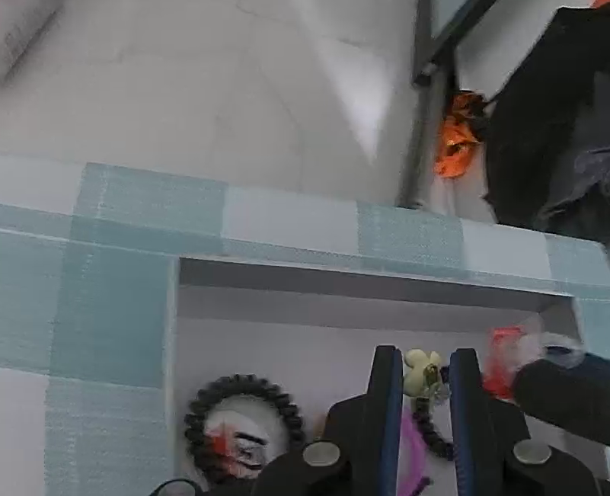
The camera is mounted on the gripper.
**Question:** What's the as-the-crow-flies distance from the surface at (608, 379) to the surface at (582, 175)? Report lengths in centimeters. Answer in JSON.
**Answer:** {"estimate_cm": 36}

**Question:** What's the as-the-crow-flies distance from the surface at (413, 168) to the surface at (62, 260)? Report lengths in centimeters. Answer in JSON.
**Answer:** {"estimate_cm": 75}

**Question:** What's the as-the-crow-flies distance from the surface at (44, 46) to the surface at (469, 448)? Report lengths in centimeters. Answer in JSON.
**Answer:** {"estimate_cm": 94}

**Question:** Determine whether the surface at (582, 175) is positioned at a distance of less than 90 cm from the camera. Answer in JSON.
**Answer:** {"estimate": true}

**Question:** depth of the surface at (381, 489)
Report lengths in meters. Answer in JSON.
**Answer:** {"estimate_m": 0.07}

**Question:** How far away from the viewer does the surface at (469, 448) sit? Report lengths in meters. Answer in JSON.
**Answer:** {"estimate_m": 0.08}

